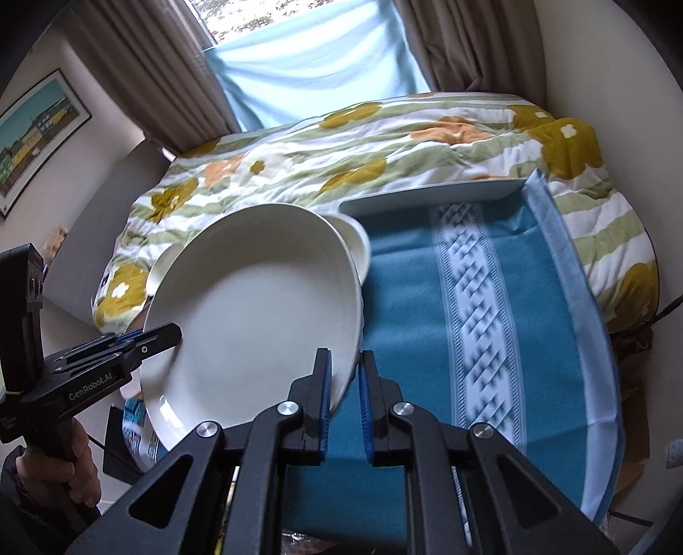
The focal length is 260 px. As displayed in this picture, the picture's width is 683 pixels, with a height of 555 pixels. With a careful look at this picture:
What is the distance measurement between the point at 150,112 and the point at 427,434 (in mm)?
1732

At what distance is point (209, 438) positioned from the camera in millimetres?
61

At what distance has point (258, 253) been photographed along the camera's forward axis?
0.566 ft

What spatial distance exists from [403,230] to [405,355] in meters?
0.156

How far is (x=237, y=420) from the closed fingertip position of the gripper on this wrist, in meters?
0.078

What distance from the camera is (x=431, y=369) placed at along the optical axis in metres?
0.233

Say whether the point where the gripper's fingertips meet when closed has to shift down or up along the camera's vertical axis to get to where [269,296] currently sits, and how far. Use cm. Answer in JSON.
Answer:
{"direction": "up", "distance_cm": 3.3}

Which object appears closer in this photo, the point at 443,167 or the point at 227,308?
the point at 227,308

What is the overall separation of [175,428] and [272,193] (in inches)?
30.37

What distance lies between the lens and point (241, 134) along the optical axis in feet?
3.788

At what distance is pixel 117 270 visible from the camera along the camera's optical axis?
0.745m

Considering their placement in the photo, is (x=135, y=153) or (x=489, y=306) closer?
(x=489, y=306)

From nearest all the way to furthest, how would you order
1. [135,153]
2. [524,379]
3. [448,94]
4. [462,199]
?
1. [524,379]
2. [462,199]
3. [448,94]
4. [135,153]

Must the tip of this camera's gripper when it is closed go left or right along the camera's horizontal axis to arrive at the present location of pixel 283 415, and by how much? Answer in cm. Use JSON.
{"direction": "left", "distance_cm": 1.9}

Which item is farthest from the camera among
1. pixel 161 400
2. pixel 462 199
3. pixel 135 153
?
pixel 135 153

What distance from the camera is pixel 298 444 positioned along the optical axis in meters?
0.067

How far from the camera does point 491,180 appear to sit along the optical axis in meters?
0.278

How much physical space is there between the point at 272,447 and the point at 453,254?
27.7 cm

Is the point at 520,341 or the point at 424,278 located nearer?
the point at 520,341

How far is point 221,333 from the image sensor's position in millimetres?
171

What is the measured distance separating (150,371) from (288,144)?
3.101ft

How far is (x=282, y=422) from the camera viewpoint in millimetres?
71

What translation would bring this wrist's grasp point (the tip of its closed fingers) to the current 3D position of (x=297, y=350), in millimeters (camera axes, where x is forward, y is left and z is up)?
(17, 27, 3)

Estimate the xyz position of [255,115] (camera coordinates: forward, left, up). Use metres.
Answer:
(1.206, 0.495, 1.005)

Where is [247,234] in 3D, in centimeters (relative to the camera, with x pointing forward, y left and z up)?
(17.3, 6.6, 4.0)

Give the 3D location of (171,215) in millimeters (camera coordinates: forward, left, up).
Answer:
(870, 688, 306)

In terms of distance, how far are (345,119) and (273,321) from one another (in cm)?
96.5
